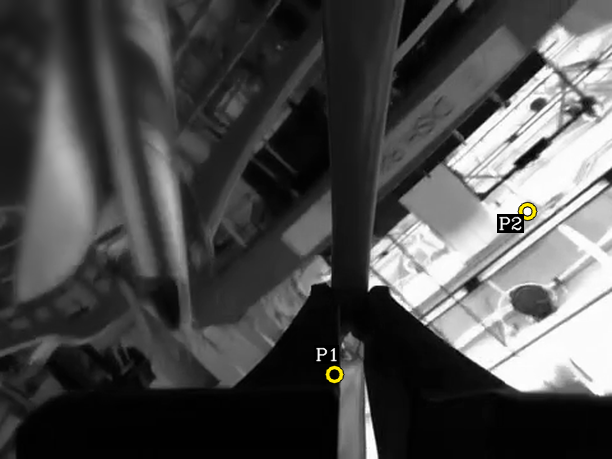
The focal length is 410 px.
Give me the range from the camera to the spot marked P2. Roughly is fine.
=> I'd say 328 centimetres.
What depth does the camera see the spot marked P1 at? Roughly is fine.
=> Around 6 centimetres.
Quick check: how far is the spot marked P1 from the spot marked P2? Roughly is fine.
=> Best guess: 366 centimetres.
